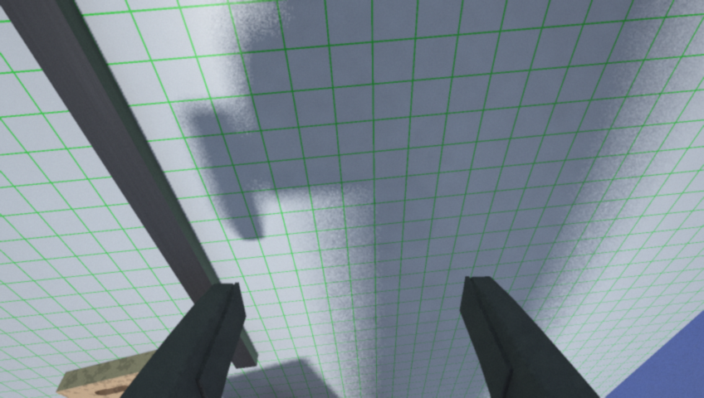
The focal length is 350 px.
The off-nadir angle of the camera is 41°.
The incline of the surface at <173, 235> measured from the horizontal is 0°.
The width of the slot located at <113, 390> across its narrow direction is 7 mm.
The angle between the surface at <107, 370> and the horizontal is 90°.
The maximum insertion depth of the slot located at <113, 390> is 3 mm.
